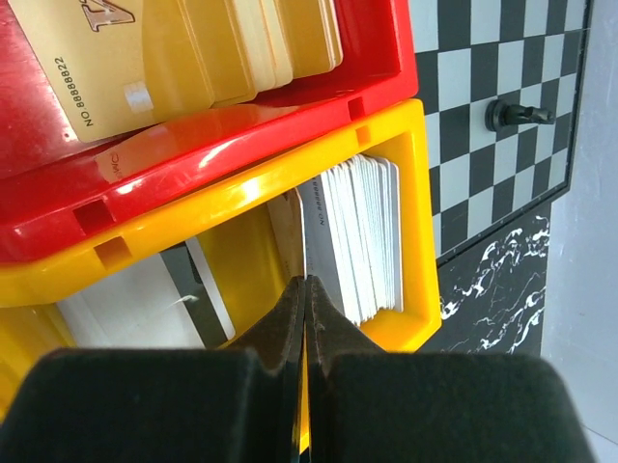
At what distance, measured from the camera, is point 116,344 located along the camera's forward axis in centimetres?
18.2

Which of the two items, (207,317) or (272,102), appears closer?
(272,102)

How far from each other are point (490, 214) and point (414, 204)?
187mm

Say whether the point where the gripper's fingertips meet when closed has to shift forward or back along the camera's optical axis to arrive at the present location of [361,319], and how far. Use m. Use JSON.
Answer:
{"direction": "forward", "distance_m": 0.050}

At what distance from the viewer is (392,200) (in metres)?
0.179

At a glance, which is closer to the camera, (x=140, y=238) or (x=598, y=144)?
(x=140, y=238)

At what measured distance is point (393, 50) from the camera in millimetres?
142

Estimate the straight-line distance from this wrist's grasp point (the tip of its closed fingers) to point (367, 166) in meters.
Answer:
0.061

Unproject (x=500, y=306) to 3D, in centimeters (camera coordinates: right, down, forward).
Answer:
(21.4, 7.9, 42.1)

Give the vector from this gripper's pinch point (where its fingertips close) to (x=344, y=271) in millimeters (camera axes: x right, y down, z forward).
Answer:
(18, -2, 36)

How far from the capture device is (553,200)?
402mm

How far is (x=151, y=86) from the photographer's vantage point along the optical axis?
15.3 centimetres

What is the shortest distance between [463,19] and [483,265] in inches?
8.89

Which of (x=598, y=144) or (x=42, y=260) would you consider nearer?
(x=42, y=260)

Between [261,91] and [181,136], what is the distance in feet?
0.171

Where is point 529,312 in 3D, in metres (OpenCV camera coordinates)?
(0.280, 0.097, 0.477)

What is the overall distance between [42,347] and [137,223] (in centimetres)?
8.1

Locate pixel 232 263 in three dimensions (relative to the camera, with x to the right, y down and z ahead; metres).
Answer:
(-0.044, 0.016, 0.214)

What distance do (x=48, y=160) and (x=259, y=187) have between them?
89 millimetres

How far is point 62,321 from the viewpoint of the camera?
0.168 m

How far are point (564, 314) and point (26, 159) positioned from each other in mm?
595

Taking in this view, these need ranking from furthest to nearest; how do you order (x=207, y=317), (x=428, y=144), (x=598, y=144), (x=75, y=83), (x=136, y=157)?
(x=598, y=144) > (x=428, y=144) > (x=207, y=317) > (x=75, y=83) > (x=136, y=157)

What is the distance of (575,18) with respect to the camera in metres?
0.337

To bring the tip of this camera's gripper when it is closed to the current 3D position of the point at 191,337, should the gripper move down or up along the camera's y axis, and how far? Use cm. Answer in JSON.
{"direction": "down", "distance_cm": 3.6}

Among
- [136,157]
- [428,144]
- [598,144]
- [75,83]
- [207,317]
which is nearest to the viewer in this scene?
[136,157]

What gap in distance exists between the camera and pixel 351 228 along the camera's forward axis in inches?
7.02

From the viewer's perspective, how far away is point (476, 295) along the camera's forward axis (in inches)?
15.01
